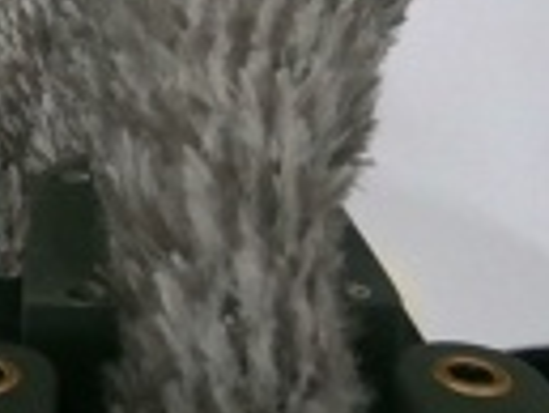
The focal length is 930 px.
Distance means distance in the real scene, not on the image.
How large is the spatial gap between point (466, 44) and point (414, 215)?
62 mm

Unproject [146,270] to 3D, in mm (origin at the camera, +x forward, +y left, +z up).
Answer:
(80, 11, -6)

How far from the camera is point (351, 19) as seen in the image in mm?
88

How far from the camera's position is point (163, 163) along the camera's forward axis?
82 mm

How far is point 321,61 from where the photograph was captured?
0.086m

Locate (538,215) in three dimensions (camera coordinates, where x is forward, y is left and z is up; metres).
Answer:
(0.298, -0.077, -0.002)

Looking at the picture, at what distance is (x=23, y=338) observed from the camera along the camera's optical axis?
0.081 metres

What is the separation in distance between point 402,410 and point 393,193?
0.237 m

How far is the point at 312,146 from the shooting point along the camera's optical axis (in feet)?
0.274

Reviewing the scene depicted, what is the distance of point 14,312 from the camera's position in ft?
0.286

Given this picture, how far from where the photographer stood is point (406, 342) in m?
0.086

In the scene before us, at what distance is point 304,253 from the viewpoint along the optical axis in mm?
80

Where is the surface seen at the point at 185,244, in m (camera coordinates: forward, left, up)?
(0.079, 0.008, -0.003)

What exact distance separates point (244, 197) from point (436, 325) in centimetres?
22.0

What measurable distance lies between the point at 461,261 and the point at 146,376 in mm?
230

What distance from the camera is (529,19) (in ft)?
1.054
